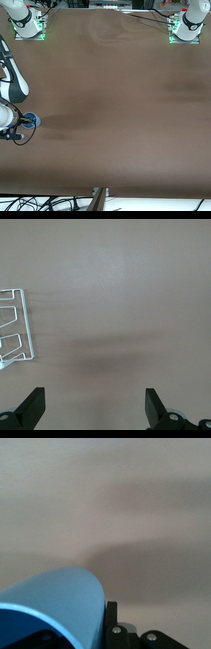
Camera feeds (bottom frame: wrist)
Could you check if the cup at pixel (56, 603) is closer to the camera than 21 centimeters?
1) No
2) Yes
2) Yes
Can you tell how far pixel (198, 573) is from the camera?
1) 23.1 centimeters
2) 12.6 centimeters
1) 23.1 centimeters
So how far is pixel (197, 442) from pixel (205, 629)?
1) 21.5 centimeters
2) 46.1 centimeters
1) 21.5 centimeters
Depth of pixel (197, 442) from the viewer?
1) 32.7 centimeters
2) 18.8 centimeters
2) 18.8 centimeters
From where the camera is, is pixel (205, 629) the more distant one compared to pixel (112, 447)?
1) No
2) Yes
2) Yes
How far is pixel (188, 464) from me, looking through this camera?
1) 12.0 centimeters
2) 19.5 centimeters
2) 19.5 centimeters
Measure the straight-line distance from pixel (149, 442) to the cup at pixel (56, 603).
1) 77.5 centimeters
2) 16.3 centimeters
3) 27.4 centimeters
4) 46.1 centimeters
2) 16.3 centimeters
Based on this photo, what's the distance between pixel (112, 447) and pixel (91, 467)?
2.8 centimeters.
